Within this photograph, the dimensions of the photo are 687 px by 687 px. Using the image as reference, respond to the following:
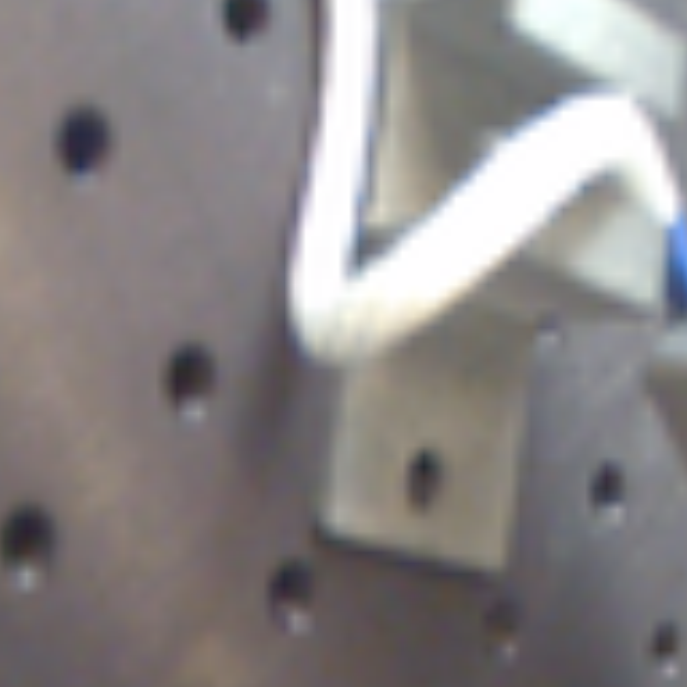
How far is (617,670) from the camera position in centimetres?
17.0

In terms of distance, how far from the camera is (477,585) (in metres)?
0.156

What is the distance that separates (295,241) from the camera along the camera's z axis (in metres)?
0.141

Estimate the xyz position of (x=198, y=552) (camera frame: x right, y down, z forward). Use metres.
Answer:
(-0.018, 0.019, 0.135)

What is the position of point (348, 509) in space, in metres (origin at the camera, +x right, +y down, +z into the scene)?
(0.001, 0.016, 0.141)

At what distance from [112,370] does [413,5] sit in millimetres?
52

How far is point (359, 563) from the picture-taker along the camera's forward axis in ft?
0.479

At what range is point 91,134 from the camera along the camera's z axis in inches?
5.43

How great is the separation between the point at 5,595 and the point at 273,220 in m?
0.047

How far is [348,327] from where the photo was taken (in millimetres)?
120

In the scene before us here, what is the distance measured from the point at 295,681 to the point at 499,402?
4.0cm

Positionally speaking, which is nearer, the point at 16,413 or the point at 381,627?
the point at 16,413

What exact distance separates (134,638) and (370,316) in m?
0.042

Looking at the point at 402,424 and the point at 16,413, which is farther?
the point at 402,424

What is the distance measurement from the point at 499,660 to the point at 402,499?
1.06 inches

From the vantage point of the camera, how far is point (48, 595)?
125 mm

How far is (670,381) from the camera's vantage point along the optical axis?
0.128 m

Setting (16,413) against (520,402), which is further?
(520,402)

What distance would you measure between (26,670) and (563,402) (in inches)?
3.25

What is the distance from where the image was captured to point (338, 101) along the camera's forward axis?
14.1cm

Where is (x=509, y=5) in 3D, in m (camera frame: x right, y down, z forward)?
(0.018, -0.029, 0.124)
